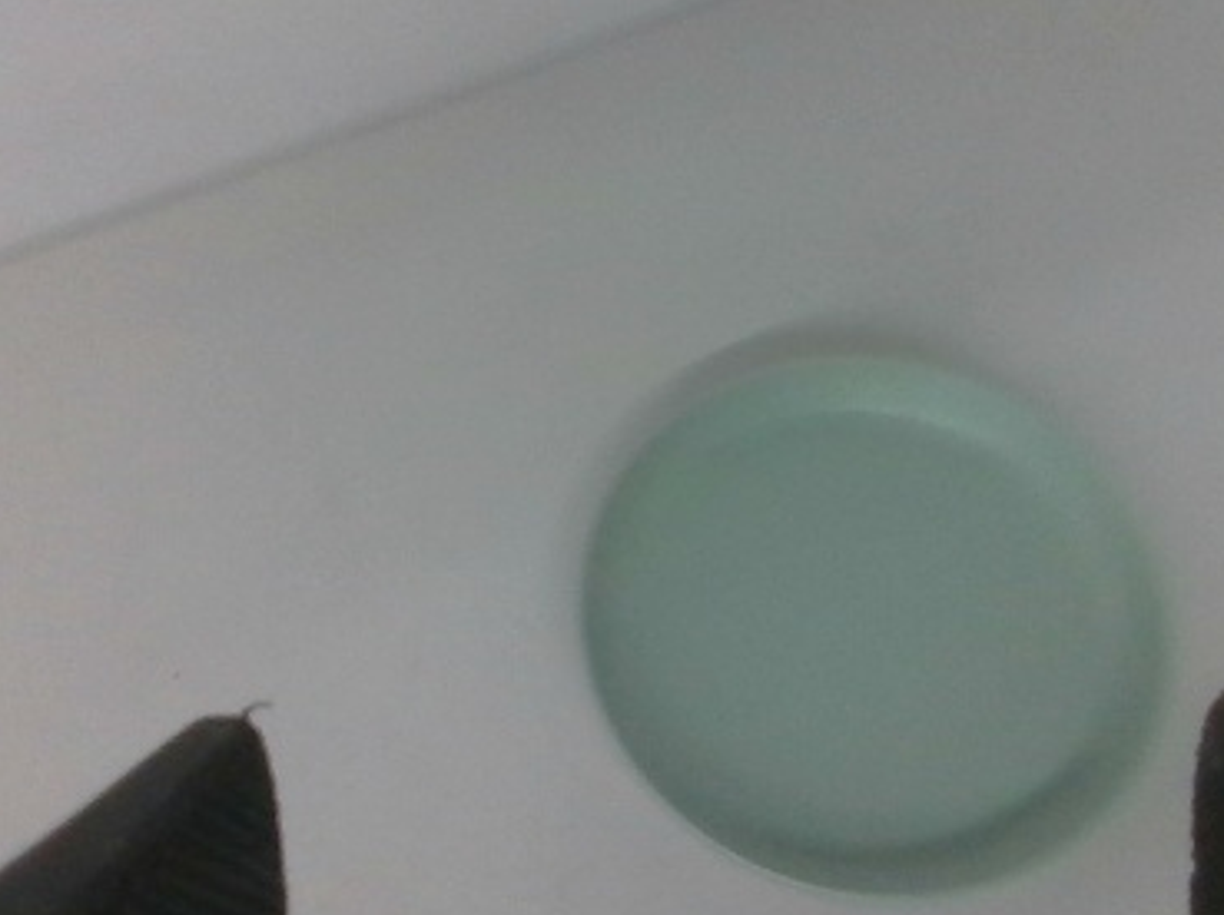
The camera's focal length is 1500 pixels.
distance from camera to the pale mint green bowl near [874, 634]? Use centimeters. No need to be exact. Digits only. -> 49
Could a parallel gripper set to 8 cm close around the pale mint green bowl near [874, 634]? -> No.
